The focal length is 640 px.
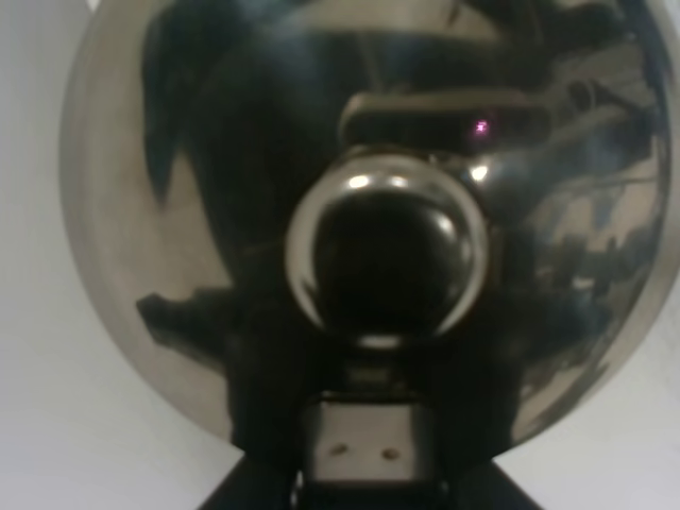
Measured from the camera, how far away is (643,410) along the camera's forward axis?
0.698 feet

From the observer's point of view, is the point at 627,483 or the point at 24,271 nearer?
the point at 627,483

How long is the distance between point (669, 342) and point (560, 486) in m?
0.079

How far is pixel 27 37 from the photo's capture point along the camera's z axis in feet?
0.899

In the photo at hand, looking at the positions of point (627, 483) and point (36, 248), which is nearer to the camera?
point (627, 483)

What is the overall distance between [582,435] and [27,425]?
0.227 metres

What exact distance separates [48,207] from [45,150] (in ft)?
0.080

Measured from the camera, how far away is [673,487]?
220mm

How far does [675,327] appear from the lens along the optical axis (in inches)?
7.57

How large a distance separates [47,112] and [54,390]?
120mm

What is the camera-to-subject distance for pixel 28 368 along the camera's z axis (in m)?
0.281

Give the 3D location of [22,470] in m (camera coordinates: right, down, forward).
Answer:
(-0.138, 0.095, 0.285)

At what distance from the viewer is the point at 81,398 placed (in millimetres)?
286

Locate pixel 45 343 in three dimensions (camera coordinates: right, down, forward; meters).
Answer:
(-0.126, 0.040, 0.281)

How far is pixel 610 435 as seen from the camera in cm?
22.3

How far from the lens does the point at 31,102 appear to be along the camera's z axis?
27.6 cm

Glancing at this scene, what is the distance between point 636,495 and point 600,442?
0.077 ft

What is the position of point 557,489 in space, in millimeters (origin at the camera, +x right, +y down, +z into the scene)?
(82, 89, 246)

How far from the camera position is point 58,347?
0.926ft

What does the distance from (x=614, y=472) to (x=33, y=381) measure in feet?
0.773
